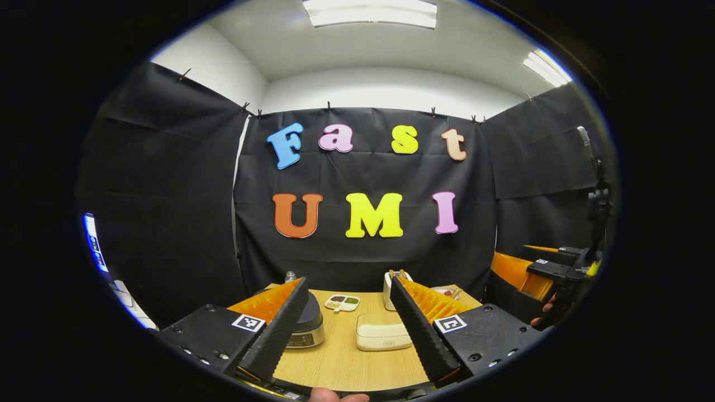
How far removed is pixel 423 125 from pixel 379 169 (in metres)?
0.48

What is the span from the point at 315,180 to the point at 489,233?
3.708 ft

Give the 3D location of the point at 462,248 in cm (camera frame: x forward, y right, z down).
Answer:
(90.9, 62.8, 30.2)

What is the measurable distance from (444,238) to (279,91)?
214.5cm

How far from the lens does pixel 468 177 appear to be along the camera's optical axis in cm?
89.6

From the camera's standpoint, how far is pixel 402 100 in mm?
1218

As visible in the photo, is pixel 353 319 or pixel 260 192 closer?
pixel 353 319

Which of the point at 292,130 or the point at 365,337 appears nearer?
the point at 365,337

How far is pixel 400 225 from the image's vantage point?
0.97 meters

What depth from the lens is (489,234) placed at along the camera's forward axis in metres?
0.86

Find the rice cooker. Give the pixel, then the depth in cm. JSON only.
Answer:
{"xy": [306, 326], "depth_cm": 32.0}

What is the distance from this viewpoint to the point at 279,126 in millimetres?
1050

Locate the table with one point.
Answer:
[341,365]

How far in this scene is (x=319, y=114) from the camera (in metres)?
1.06

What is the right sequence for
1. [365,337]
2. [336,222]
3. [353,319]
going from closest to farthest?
[365,337] < [353,319] < [336,222]

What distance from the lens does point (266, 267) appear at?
972 millimetres

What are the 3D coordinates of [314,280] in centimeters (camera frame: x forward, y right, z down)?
(92.7, -24.8, 50.5)

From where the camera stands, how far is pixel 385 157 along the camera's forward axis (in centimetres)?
101.9

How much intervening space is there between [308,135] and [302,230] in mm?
686
